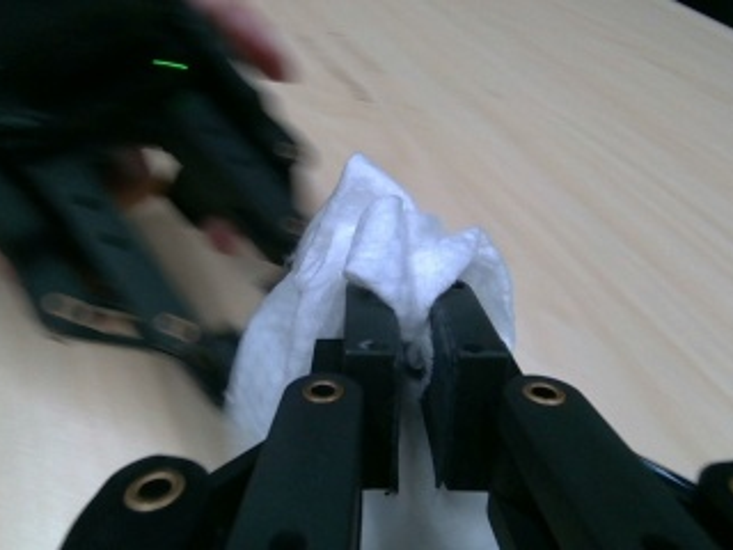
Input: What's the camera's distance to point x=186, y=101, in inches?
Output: about 5.0 inches
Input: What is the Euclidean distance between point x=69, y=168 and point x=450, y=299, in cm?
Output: about 9.0 centimeters
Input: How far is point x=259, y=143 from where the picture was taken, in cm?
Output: about 13.8 centimeters
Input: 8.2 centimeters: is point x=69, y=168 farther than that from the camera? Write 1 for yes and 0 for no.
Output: 1
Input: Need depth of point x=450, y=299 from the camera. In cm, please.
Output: about 8.9 centimeters
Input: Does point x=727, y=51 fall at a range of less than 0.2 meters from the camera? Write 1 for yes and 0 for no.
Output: 0
